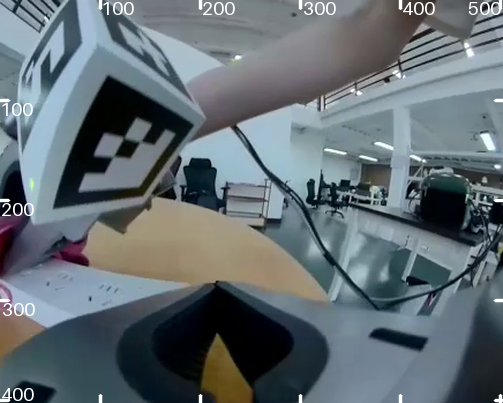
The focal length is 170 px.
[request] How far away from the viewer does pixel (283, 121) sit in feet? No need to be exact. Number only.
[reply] 9
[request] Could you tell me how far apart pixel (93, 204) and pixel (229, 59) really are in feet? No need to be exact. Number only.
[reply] 22
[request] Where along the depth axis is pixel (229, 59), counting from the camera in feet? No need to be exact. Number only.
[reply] 16
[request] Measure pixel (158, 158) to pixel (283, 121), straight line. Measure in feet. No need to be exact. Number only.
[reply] 10
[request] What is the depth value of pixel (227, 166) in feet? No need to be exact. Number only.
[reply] 9
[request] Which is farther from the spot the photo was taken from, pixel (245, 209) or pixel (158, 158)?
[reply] pixel (245, 209)
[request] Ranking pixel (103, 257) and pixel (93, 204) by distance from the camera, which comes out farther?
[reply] pixel (103, 257)
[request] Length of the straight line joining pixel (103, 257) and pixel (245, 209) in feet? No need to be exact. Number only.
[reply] 8
